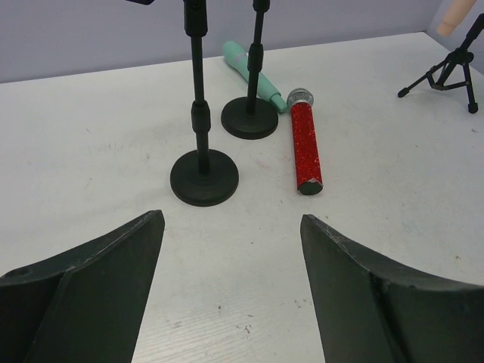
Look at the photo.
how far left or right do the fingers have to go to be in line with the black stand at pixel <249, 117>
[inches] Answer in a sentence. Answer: The TCP must translate sideways to align with the black stand at pixel <249, 117>, by 0.7 inches right.
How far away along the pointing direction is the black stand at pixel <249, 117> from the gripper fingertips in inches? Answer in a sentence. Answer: In the gripper's forward direction, the gap from the tips to the black stand at pixel <249, 117> measures 14.4 inches.
